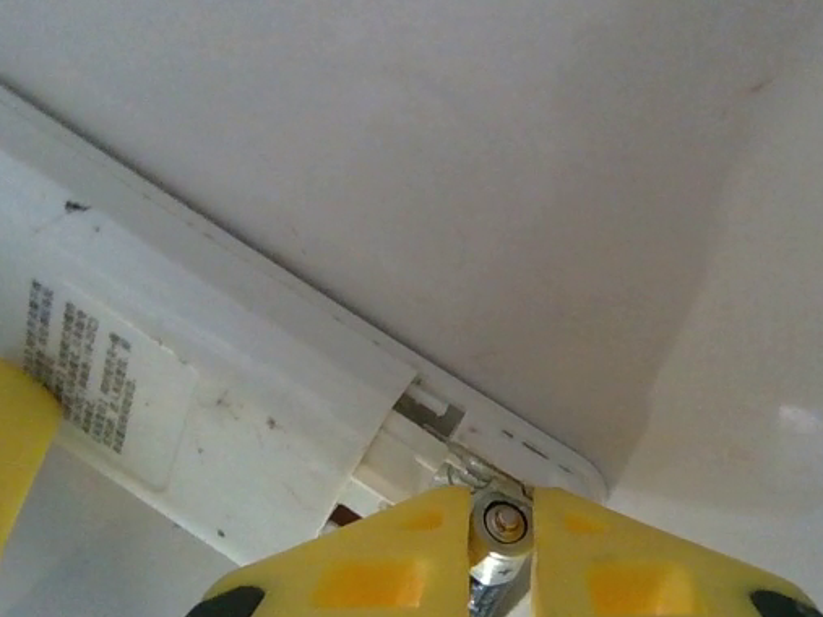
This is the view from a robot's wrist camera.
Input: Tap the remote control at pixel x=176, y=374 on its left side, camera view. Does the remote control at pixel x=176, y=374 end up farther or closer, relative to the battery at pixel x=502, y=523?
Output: Closer.
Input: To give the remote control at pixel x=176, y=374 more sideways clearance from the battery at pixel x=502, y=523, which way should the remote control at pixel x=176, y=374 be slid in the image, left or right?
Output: Left.
